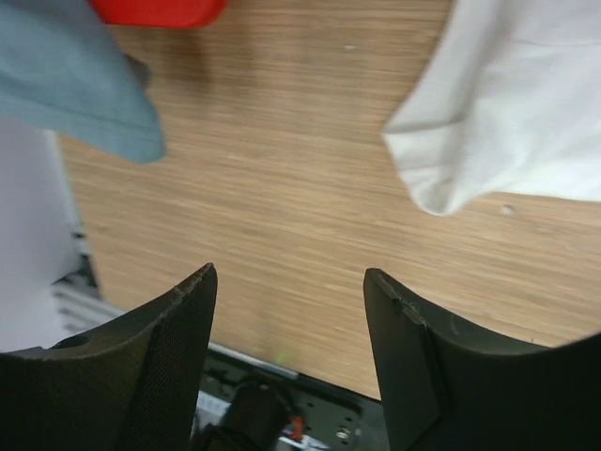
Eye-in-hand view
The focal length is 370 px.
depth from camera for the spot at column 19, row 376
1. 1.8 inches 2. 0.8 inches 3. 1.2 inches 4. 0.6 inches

1

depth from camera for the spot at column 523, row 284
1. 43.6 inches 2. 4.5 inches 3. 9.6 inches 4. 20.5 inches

3

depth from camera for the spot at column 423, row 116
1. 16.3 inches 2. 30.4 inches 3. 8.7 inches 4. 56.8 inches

3

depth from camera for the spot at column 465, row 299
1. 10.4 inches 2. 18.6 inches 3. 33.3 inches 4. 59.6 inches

1

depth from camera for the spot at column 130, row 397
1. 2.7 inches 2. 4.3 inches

1

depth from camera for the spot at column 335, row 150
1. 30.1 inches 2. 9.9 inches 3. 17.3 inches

2

